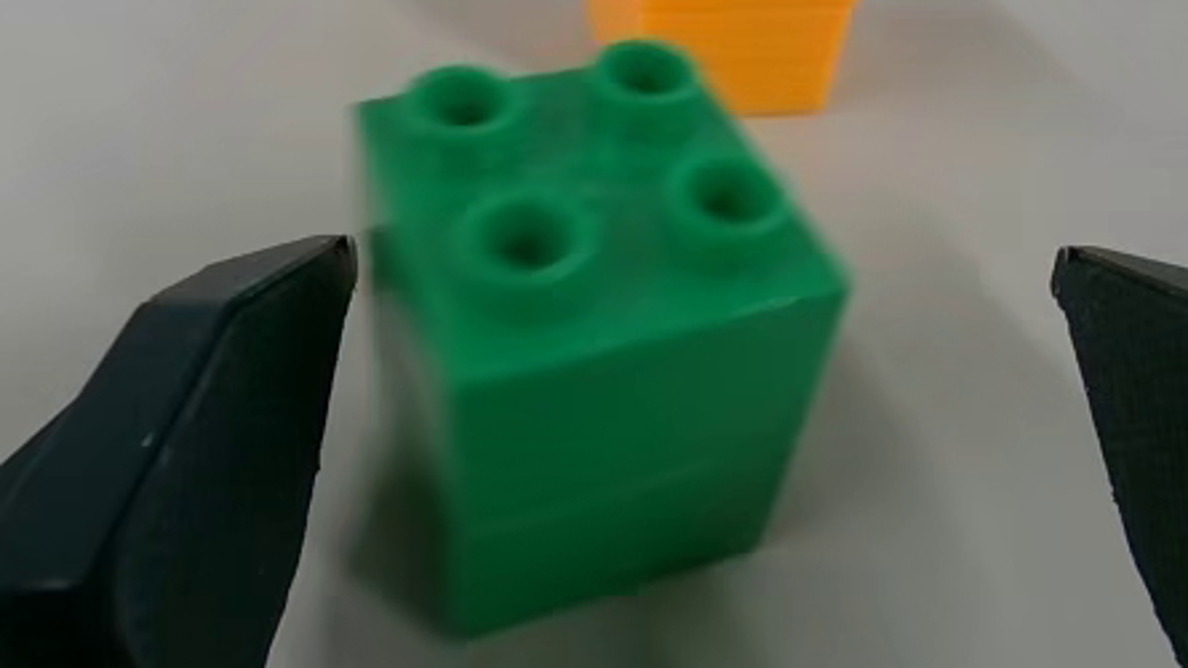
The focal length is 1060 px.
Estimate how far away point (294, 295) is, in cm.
8.8
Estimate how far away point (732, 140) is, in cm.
9.5
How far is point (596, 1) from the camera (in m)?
0.177
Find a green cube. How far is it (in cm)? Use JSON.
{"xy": [599, 329], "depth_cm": 8.0}
